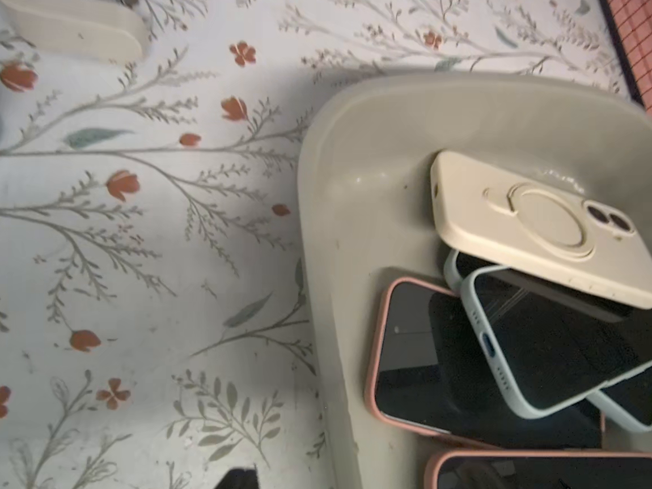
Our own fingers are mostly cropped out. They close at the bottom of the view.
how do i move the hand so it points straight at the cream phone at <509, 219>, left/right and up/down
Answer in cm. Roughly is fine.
9 right, 1 up
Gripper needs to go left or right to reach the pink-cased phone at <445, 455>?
right
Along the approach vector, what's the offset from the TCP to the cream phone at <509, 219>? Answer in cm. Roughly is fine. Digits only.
15
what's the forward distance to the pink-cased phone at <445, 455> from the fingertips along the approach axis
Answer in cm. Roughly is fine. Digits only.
6
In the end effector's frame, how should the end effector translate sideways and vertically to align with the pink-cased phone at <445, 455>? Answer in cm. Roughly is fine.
4 right, 6 down
